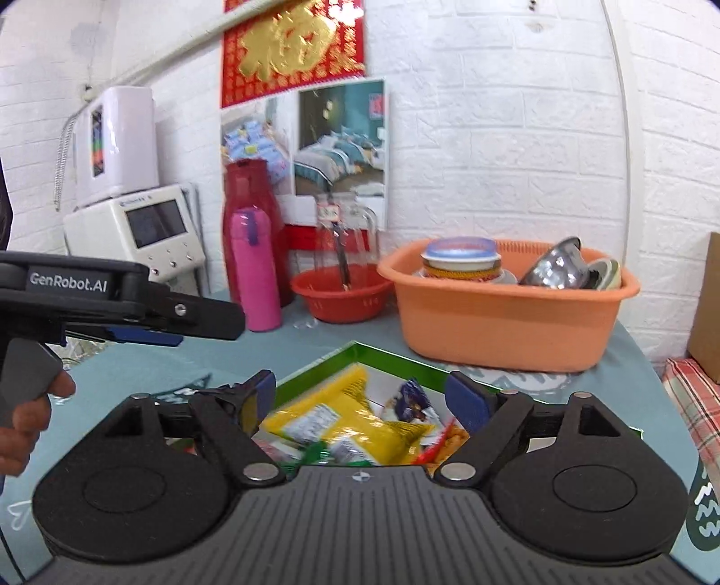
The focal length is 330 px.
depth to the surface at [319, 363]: 29.9 cm
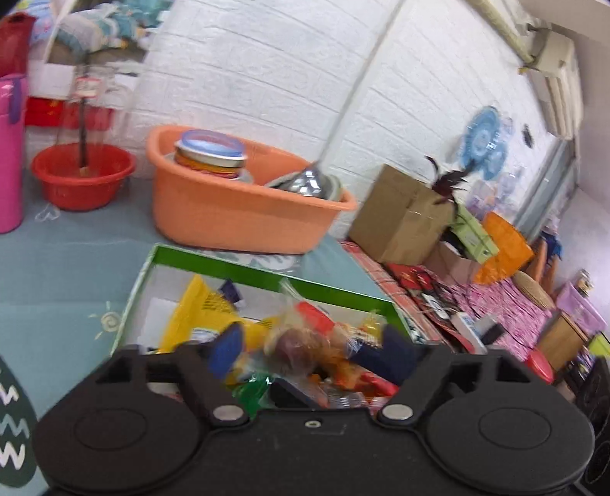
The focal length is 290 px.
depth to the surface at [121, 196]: 40.1 cm
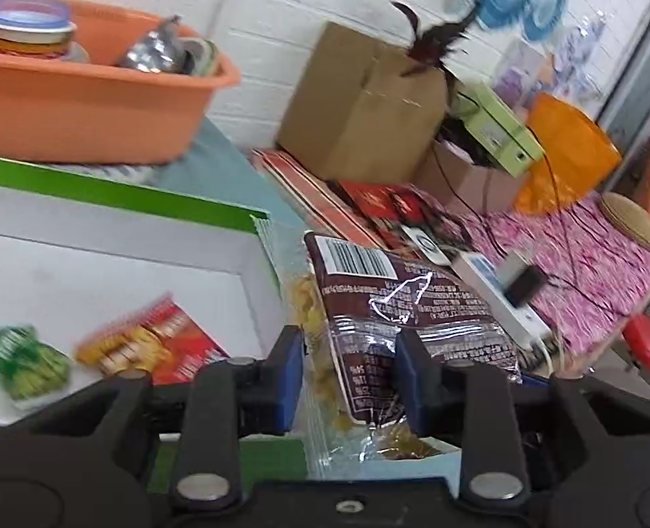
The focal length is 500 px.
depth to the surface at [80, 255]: 36.0 cm
